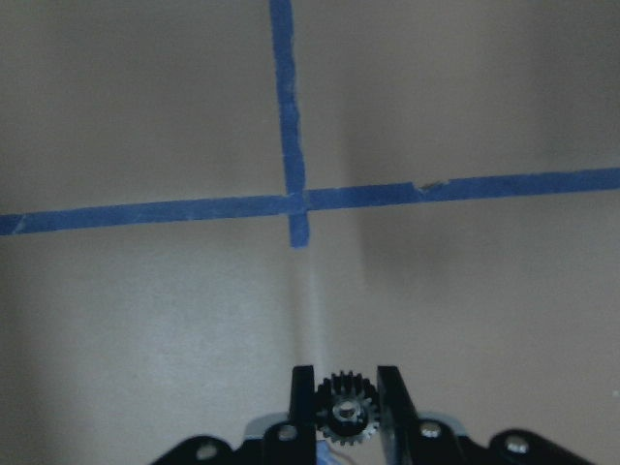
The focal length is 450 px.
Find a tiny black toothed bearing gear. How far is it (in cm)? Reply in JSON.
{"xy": [347, 399], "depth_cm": 13.9}
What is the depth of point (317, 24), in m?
0.202
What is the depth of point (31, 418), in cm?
24.0
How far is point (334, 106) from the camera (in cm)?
20.7
